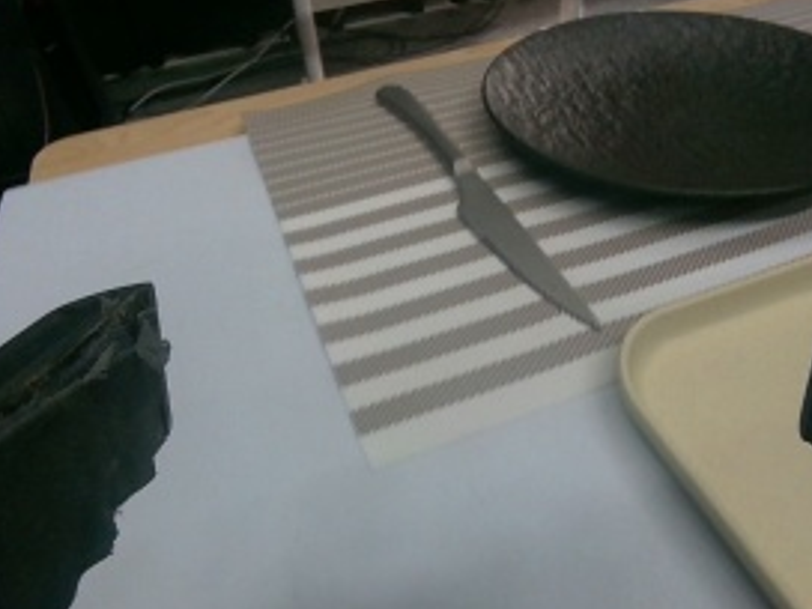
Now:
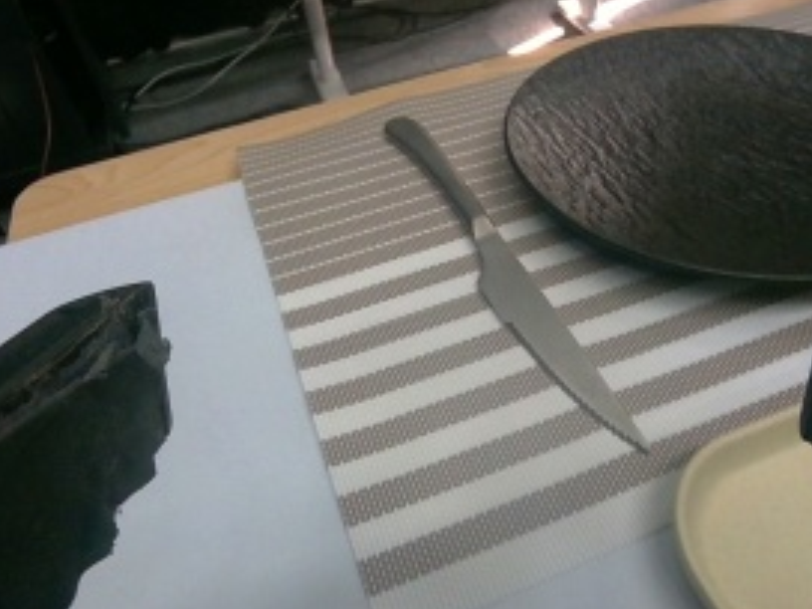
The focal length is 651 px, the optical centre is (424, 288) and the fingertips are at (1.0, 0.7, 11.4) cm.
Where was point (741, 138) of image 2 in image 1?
[691, 100]
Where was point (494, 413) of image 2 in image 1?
[470, 304]
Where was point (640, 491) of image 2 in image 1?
[593, 357]
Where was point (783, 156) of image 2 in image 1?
[726, 113]
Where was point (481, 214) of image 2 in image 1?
[461, 157]
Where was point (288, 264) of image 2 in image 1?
[289, 197]
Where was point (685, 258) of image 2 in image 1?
[638, 181]
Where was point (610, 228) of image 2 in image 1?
[573, 161]
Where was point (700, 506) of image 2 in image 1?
[641, 362]
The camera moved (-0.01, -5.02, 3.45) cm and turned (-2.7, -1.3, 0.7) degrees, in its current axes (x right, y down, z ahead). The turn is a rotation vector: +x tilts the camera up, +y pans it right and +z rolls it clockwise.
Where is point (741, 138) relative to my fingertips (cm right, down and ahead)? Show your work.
Match in image 1: (691, 100)
Lens distortion: small
With the camera's turn undone = (691, 100) rotated by (2.7, 1.3, -0.7) degrees = (710, 61)
Shift in y = 61 − 138 = -77 px
Pixels from centre = 61 − 288 = -227 px
Depth = (focal length × move down − pixels from centre × move ahead) / shift = (651 × (-5.02) − (-227) × 3.45) / (-77) = (-3268.02 − (-783.15)) / (-77) = -2484.87 / (-77) = 32.3 cm
Right of the camera ≈ 15.9 cm
Down from the camera ≈ -7.5 cm
Offset = (right, down, depth) − fingertips = (15.9, -7.5, 32.3) − (1.0, 0.7, 11.4) = (14.9, -8.2, 20.9) cm
Would closing now pinch that exact spot? no
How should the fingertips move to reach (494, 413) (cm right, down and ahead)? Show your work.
Match in image 1: (470, 304)
Lens distortion: small
With the camera's turn undone = (470, 304) rotated by (2.7, 1.3, -0.7) degrees = (485, 273)
Shift in y = 273 − 413 = -140 px
Pixels from centre = 273 − 288 = -15 px
Depth = (focal length × move down − pixels from centre × move ahead) / shift = (651 × (-5.02) − (-15) × 3.45) / (-140) = (-3268.02 − (-51.75)) / (-140) = -3216.27 / (-140) = 23.0 cm
Right of the camera = (x − centre x) × depth / focal length = (494 − 424) × 23.0 / 651 = 2.5 cm
Down from the camera = (y − centre y) × depth / focal length = (413 − 288) × 23.0 / 651 = 4.4 cm
Offset = (right, down, depth) − fingertips = (2.5, 4.4, 23.0) − (1.0, 0.7, 11.4) = (1.5, 3.7, 11.6) cm
Would closing now pinch that exact spot? no
